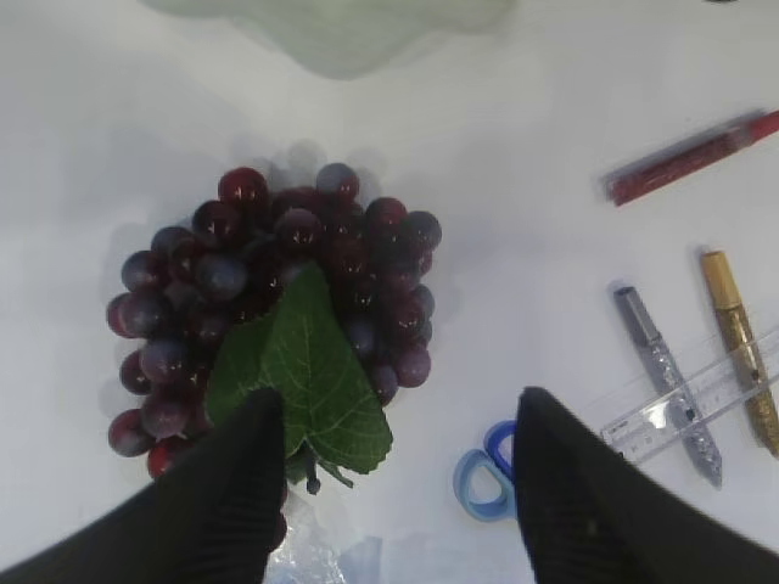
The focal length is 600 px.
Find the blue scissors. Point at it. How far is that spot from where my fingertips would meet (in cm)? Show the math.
Where the fingertips would meet: pixel (401, 429), depth ≈ 12.0 cm
Blue scissors: pixel (488, 459), depth ≈ 29.8 cm
Ahead = object depth − fingertip depth = 29.8 − 12.0 = 17.8 cm
Right of the fingertips ≈ 4.7 cm
Down from the fingertips ≈ 6.1 cm
Distance = √(ahead² + right² + down²) = √(17.8² + 4.7² + 6.1²) = 19.4 cm
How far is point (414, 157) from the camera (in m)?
0.287
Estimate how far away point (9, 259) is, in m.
0.237
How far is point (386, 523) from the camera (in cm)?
28.6
